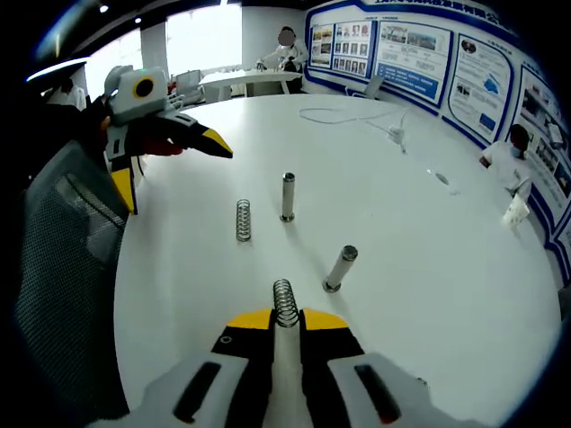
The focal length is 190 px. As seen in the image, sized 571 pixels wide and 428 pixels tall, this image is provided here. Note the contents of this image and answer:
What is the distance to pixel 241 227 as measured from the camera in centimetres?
20.6

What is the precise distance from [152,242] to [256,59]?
15.197 feet

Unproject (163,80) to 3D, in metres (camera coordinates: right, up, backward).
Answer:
(-0.150, 0.165, -0.152)

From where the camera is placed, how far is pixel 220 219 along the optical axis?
0.217 m

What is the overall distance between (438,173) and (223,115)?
23.86 inches

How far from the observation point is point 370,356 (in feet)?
0.162

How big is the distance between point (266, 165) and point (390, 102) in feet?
8.691

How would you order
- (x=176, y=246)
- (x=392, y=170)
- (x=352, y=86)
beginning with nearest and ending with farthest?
(x=176, y=246) → (x=392, y=170) → (x=352, y=86)

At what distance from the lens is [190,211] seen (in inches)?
8.87

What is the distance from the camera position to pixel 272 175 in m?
0.279

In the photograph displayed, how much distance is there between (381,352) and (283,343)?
8.8 cm

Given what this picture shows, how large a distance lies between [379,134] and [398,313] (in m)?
0.454

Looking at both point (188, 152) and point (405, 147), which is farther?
point (405, 147)

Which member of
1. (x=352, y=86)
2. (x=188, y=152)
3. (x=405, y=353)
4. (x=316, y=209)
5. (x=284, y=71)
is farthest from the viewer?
(x=352, y=86)

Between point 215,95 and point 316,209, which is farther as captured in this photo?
point 215,95

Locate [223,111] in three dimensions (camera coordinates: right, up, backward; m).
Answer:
(-0.207, 0.344, -0.542)

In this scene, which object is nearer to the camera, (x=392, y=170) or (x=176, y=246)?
(x=176, y=246)

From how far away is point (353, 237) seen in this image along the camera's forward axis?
203mm

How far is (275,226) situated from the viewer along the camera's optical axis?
8.37 inches

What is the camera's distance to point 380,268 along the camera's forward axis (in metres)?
0.175

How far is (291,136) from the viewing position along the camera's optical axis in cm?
38.2

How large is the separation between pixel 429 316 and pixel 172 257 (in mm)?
284

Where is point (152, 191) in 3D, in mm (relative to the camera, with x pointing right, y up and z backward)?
(-220, 40, -256)
